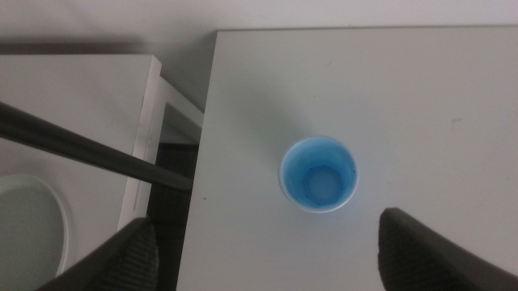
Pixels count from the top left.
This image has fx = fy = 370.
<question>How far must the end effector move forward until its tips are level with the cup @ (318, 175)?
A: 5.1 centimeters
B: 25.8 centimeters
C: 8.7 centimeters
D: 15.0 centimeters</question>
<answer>B: 25.8 centimeters</answer>
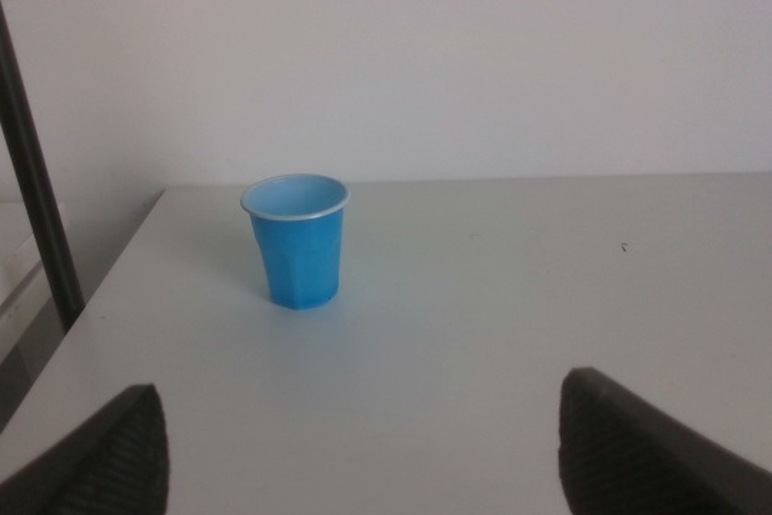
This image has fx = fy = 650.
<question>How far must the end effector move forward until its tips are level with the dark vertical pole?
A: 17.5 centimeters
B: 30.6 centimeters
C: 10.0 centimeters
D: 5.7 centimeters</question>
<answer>B: 30.6 centimeters</answer>
